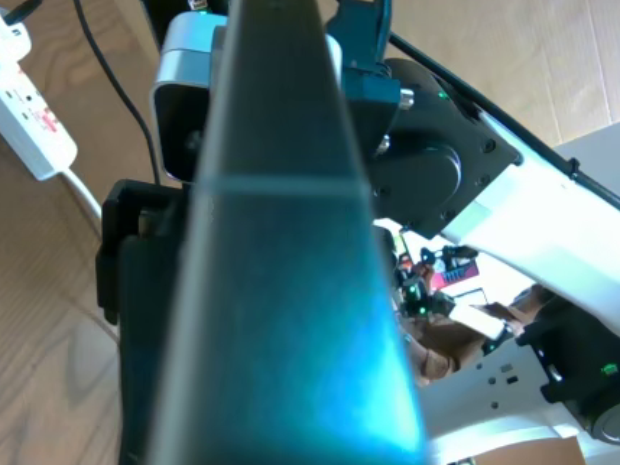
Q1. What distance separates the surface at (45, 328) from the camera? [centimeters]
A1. 37.1

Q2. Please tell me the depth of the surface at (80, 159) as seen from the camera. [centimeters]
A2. 50.0

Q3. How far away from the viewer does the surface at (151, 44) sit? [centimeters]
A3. 78.4

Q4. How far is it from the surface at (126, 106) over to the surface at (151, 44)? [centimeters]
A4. 19.8

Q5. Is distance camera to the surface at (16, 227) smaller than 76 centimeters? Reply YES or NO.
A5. YES

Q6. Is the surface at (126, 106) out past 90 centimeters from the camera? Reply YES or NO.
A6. NO

